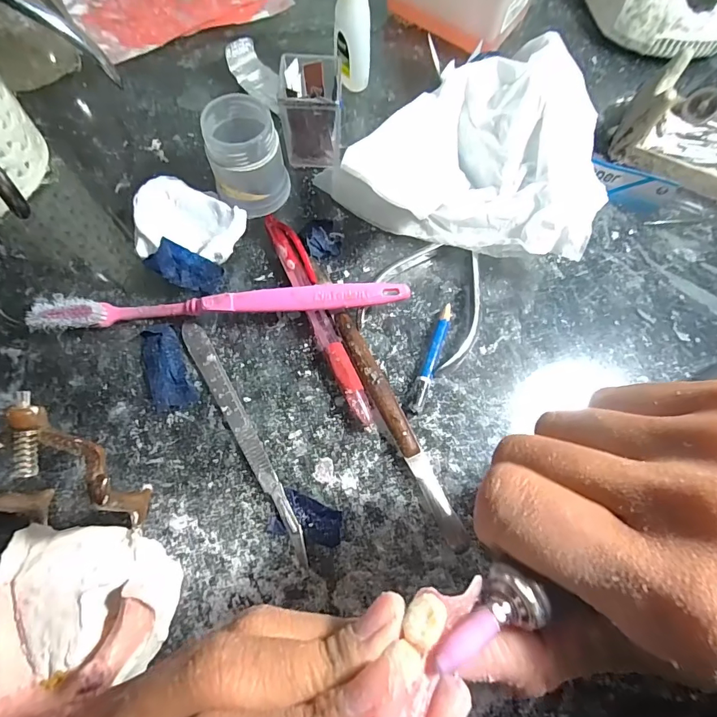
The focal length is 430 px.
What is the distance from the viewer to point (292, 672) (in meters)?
0.09

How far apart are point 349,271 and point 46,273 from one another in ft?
0.57

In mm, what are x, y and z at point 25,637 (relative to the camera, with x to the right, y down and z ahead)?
(-135, 113, 175)

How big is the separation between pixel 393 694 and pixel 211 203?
0.25m

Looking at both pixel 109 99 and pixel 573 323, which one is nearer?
pixel 573 323

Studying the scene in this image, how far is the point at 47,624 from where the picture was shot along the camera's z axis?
175 millimetres

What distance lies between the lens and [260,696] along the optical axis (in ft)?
0.29

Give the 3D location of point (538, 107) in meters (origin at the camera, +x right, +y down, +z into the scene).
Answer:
(0.098, -0.136, 0.234)

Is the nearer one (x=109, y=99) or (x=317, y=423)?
(x=317, y=423)

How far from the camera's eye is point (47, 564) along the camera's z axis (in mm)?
184

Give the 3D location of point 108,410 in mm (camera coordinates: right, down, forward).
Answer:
(-129, 27, 221)

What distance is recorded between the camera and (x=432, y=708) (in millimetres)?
91

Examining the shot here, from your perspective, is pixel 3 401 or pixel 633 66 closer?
pixel 3 401

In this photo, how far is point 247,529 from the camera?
20.5 centimetres

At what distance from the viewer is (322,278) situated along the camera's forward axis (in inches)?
9.66

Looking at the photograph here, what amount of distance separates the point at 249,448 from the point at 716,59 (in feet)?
1.43

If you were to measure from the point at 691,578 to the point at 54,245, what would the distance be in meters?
0.37

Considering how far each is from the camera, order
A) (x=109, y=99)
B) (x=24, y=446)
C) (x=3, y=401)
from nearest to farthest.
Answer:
(x=24, y=446)
(x=3, y=401)
(x=109, y=99)

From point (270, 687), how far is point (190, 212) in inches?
9.21

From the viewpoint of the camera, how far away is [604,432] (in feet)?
0.39

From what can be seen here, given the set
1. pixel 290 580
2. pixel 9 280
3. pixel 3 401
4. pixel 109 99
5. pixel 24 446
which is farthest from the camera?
pixel 109 99

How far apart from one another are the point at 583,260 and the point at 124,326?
271 millimetres

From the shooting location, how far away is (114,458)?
0.21m
